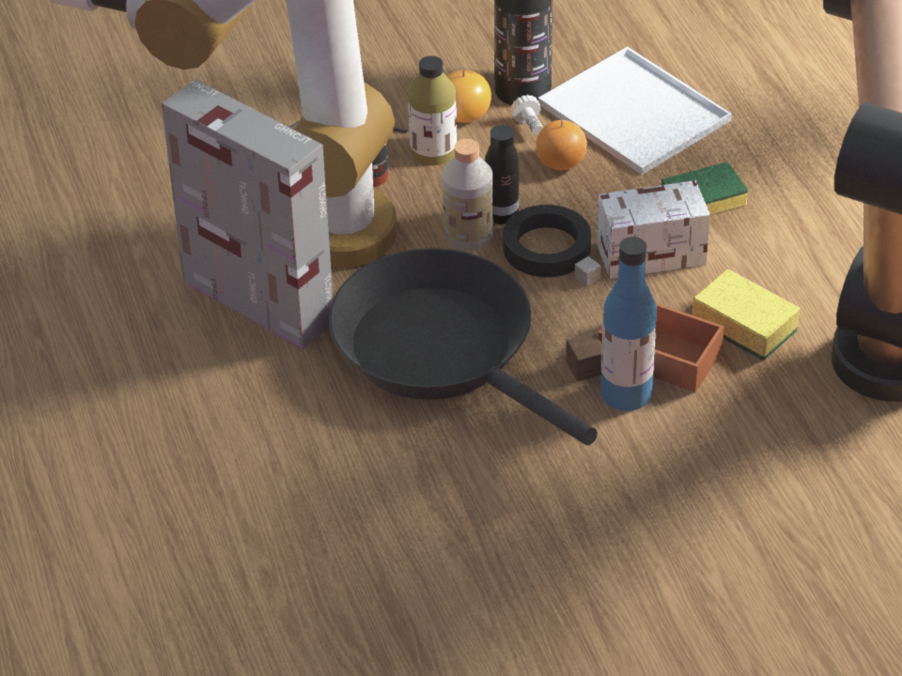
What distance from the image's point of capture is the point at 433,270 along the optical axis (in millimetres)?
3014

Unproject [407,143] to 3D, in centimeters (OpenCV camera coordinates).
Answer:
(-5.7, -25.5, 322.7)

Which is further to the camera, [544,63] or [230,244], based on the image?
[544,63]

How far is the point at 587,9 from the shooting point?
343.0 centimetres

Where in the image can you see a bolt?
(527, 113)

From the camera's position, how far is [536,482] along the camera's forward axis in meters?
2.789

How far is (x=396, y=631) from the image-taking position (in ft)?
8.649

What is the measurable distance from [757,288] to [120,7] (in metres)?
0.836

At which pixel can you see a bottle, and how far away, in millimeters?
(432, 114), 3134 millimeters

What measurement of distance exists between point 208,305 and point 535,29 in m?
0.572

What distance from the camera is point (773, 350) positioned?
9.618ft

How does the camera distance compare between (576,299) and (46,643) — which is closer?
(46,643)

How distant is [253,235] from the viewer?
287.9 cm

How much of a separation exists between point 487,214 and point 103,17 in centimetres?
71.8

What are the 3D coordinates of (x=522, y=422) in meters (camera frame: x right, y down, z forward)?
(0.083, 0.098, 2.857)

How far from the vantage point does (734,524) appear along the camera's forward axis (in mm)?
2739

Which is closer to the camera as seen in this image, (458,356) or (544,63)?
(458,356)

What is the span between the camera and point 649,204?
3.005m

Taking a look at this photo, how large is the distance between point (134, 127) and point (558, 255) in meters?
0.622
